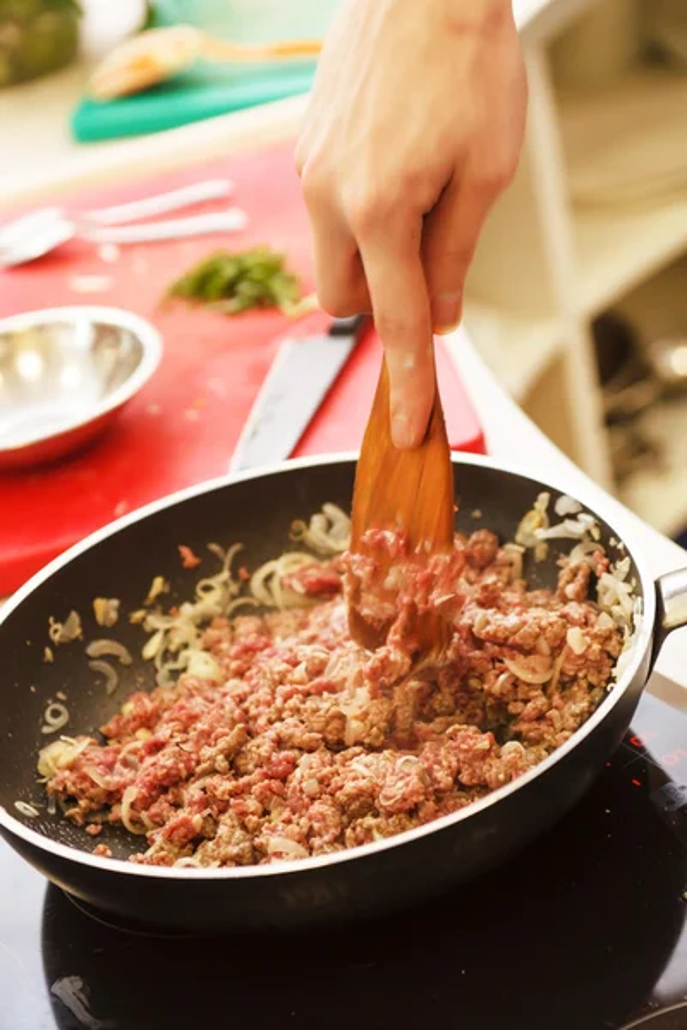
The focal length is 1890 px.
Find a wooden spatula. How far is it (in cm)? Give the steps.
Position in the image: (404, 503)
Edges: (383, 363), (421, 651)
Apparent size = √((421 - 383)² + (651 - 363)²) = 290 px
True size ≈ 11.3 cm
Depth = focal length · true size / apparent size = 1890 · 11.3 / 290 = 73.6 cm
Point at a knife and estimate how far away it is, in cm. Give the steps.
Position in the image: (294, 392)
Edges: (237, 471), (358, 315)
Apparent size = √((358 - 237)² + (471 - 315)²) = 197 px
True size ≈ 10.0 cm
Depth = focal length · true size / apparent size = 1890 · 10.0 / 197 = 95.9 cm
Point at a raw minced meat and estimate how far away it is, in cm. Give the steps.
Position in the image: (346, 716)
Edges: (67, 814), (608, 624)
Apparent size = √((608 - 67)² + (814 - 624)²) = 573 px
True size ≈ 21.7 cm
Depth = focal length · true size / apparent size = 1890 · 21.7 / 573 = 71.6 cm
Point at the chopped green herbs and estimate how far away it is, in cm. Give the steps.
Position in the image: (241, 282)
Edges: (170, 287), (297, 280)
Apparent size = √((297 - 170)² + (287 - 280)²) = 127 px
True size ≈ 7.4 cm
Depth = focal length · true size / apparent size = 1890 · 7.4 / 127 = 110.1 cm
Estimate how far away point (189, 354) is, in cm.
105.3
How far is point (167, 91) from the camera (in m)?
1.50
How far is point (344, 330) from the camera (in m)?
1.00
